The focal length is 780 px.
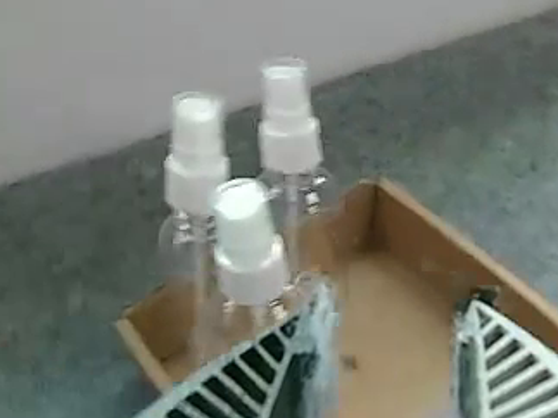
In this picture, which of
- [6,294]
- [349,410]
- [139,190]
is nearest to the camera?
[349,410]

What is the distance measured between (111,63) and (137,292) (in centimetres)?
14.5

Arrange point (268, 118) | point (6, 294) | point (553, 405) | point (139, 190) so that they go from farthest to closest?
point (139, 190), point (6, 294), point (268, 118), point (553, 405)

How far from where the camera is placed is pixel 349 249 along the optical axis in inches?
16.67

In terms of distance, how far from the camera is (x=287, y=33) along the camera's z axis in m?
0.52

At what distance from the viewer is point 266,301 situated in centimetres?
27.9

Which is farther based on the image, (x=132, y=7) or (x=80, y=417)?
(x=132, y=7)

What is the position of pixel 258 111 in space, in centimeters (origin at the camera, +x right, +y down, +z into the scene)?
(-1.4, -6.8, 54.4)

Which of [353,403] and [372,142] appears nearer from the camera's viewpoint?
[353,403]

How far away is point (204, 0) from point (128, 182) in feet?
0.41

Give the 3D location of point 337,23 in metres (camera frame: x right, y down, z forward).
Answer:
(0.040, -0.127, 0.535)

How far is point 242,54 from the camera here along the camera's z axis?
516mm

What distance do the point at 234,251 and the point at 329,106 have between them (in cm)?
30.6

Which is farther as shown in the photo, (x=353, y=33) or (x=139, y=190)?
(x=353, y=33)

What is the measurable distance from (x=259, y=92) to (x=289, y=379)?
1.414ft

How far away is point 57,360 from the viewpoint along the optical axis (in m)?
0.40

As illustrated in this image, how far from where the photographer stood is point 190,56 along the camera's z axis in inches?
19.72

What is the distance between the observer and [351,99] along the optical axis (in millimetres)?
562

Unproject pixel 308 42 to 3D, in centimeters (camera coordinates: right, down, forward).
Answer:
(2.0, -11.4, 53.2)

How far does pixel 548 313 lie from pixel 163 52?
28.4 cm

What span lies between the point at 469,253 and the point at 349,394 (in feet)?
0.29

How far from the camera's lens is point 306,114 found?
324mm

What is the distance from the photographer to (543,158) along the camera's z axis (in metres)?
0.49
